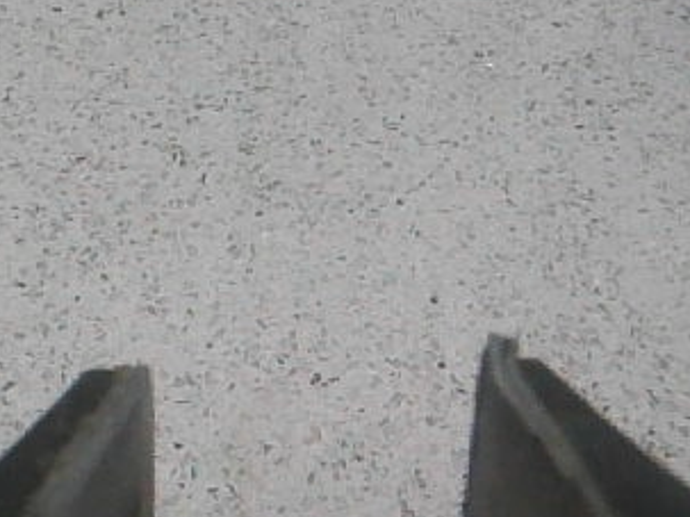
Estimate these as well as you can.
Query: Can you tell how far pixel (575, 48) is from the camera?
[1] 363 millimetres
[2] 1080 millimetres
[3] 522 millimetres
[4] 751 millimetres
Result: [1]
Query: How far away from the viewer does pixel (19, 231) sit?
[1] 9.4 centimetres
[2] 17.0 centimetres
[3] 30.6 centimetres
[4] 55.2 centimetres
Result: [3]
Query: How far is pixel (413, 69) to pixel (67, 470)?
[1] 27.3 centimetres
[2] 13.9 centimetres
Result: [1]
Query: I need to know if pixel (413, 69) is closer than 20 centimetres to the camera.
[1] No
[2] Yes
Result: [1]
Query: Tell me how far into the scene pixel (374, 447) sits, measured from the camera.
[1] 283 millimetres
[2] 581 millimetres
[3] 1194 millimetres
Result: [1]
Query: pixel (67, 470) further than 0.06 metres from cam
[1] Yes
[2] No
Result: [1]
